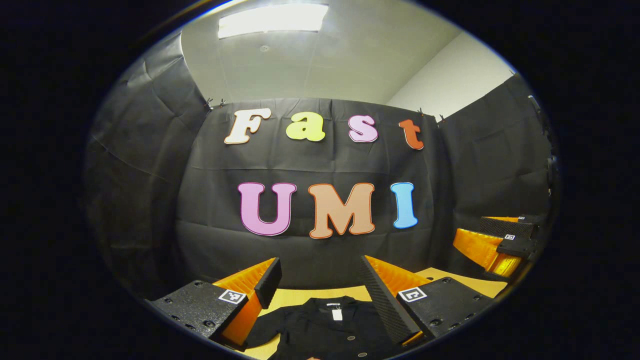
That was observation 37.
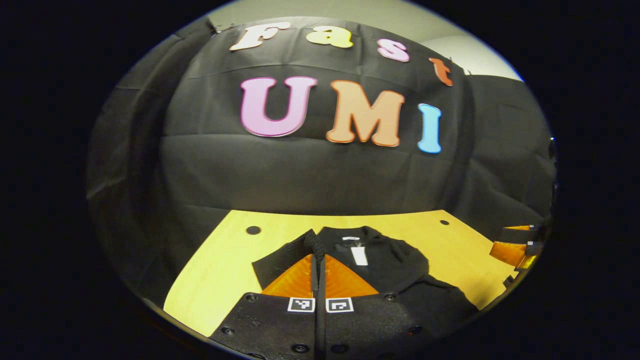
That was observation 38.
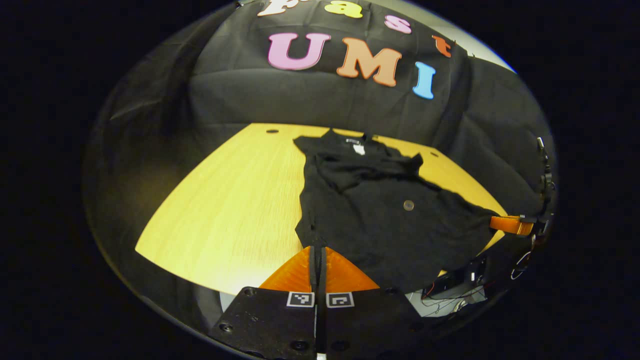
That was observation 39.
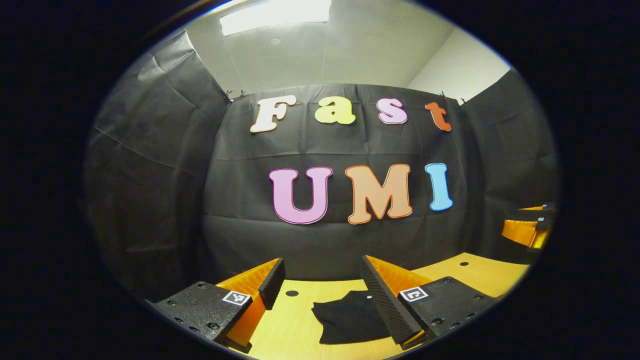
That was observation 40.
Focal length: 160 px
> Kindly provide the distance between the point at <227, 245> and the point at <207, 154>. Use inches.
approximately 22.4 in
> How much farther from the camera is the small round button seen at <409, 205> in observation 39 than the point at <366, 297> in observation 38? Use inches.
8.6 in
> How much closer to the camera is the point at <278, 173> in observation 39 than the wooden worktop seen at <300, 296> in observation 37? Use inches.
8.0 in
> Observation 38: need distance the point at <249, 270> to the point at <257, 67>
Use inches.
approximately 31.9 in
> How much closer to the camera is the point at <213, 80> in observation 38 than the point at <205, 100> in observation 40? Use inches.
6.7 in
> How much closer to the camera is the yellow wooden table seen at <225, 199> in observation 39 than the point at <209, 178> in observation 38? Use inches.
12.0 in
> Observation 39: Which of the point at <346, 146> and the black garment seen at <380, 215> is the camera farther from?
the point at <346, 146>
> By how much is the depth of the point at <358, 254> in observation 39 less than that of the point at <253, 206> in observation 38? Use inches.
17.1 in
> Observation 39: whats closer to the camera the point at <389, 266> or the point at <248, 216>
the point at <389, 266>
